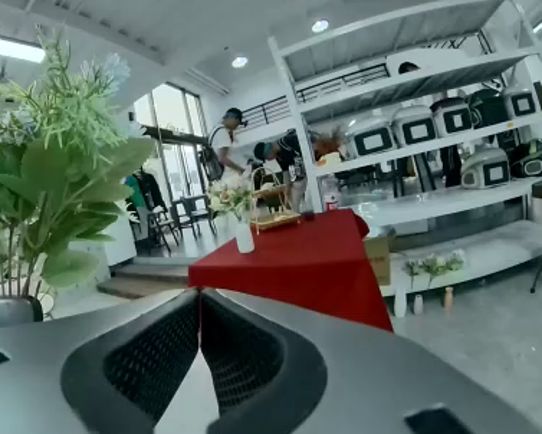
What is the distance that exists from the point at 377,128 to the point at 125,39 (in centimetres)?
246.4

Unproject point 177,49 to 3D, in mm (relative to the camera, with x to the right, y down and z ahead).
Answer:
(-989, -1980, 1926)

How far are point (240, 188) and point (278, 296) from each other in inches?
15.20

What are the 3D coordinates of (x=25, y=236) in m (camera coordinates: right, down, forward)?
(-0.145, 0.019, 0.078)

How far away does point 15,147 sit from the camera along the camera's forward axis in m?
0.065

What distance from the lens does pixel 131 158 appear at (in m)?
0.111

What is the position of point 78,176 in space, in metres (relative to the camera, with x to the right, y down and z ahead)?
(-0.111, -0.021, 0.092)

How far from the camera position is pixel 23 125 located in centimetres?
6.6

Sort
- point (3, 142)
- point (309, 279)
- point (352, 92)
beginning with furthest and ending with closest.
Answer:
point (352, 92) > point (309, 279) > point (3, 142)

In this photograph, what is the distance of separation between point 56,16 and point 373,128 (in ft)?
8.593

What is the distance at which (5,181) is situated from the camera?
0.061m

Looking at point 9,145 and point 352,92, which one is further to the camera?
point 352,92

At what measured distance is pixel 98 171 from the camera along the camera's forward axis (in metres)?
0.100

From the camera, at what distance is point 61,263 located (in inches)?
3.65

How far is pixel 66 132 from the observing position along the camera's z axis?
0.076 meters

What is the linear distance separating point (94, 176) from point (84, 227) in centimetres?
3.6

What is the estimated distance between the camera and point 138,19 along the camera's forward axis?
51.19 inches

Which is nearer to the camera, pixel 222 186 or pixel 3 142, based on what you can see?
pixel 3 142

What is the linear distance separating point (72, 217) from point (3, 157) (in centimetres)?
6.0

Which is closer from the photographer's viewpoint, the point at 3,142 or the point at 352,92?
the point at 3,142

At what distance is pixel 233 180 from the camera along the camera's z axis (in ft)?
2.531

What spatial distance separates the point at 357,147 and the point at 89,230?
1.601m

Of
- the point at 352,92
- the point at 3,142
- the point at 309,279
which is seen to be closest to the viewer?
the point at 3,142
